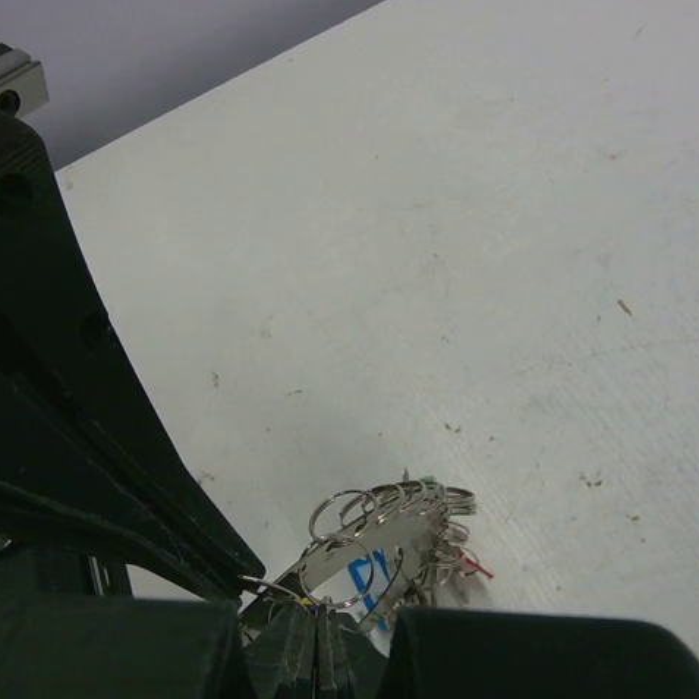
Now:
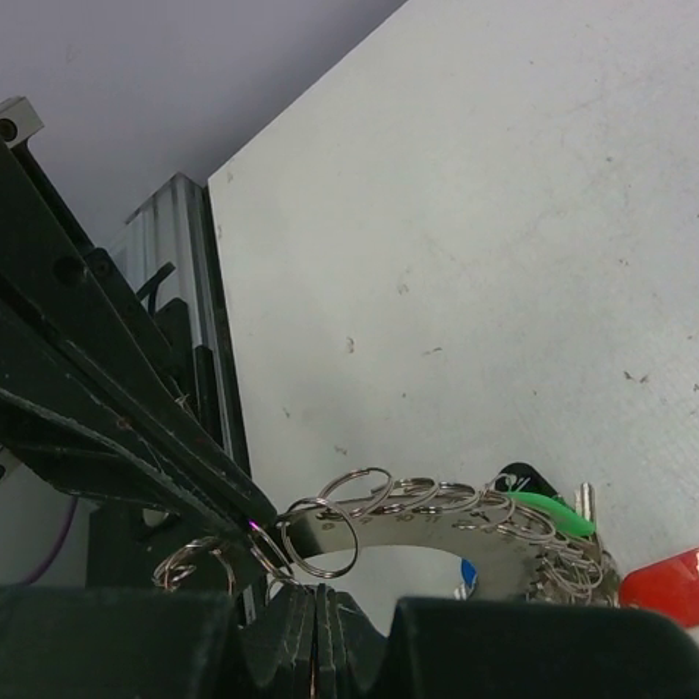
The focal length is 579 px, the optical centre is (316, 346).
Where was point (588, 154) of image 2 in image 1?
[420, 247]
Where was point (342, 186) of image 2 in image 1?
[201, 225]
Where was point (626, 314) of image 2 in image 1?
[446, 379]
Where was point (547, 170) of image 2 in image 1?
[389, 253]
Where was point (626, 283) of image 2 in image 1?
[446, 355]
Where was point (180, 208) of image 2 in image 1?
hidden
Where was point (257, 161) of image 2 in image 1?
[101, 175]
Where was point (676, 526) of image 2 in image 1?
[477, 536]
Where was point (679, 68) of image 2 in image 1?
[483, 196]
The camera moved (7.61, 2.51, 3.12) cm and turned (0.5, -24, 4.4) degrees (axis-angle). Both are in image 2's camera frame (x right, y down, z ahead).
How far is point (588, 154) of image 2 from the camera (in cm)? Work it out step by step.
Same point in image 1: (420, 247)
Lens distortion: small
Without the rotation = (420, 247) rotated by (-0.5, 24, -4.4) degrees = (698, 215)
Disparity in x = 698 - 588 = 110 px
Pixels from centre = 698 - 316 = 382 px
Depth = (focal length · move right - pixels from centre · move ahead) / disparity = (579 · 7.61 - 382 · 3.12) / 110 = (4406.19 - 1191.84) / 110 = 3214.35 / 110 = 29.2 cm
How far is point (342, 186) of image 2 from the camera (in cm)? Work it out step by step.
Same point in image 1: (201, 225)
Lens distortion: small
Without the rotation = (201, 225) rotated by (-0.5, 24, -4.4) degrees = (438, 230)
Disparity in x = 438 - 342 = 96 px
Pixels from centre = 438 - 316 = 122 px
Depth = (focal length · move right - pixels from centre · move ahead) / disparity = (579 · 7.61 - 122 · 3.12) / 96 = (4406.19 - 380.64) / 96 = 4025.55 / 96 = 41.9 cm
